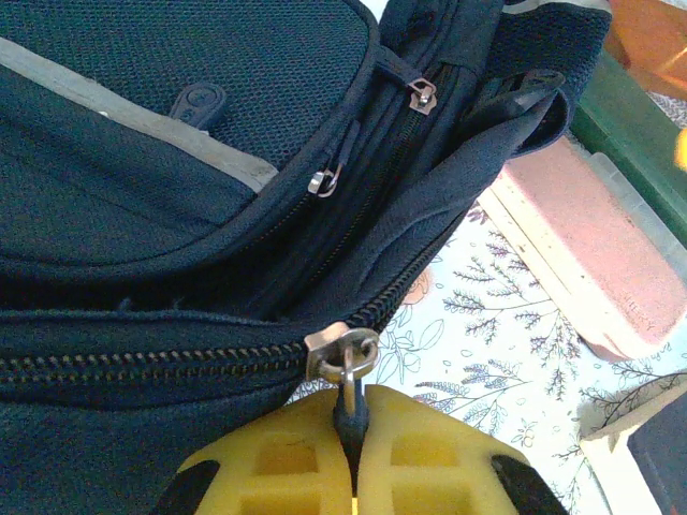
Looking at this photo, what's the depth of the spot at (557, 186)? [centimeters]
Answer:
23.9 centimeters
i need the depth for the spot at (380, 362)
[centimeters]
Answer:
19.4 centimeters
Which of the two, the spot at (218, 457) or the spot at (384, 174), is further from the camera?
Answer:
the spot at (384, 174)
From this vantage point, how far off is the spot at (563, 71)? [centimeters]
Answer:
17.9 centimeters
Say the depth of the spot at (414, 220). [centimeters]
Answer:
10.2 centimeters
dist the spot at (557, 186) to the spot at (414, 220)? [centimeters]
Answer:
17.6 centimeters
Between the spot at (380, 362) and the spot at (263, 347), what's the distance? [centimeters]
Answer:
13.0 centimeters
What depth does the camera see the spot at (263, 347) at? [centimeters]
Answer:
7.2 centimeters
